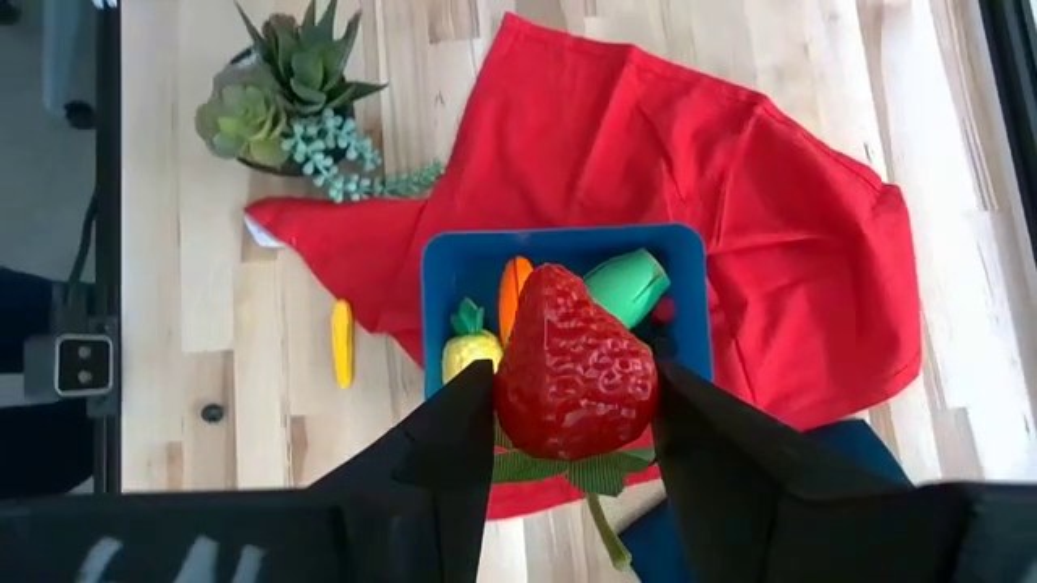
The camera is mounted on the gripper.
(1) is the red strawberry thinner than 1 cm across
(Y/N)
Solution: N
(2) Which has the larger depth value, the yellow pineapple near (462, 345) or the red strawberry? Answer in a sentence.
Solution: It's the yellow pineapple.
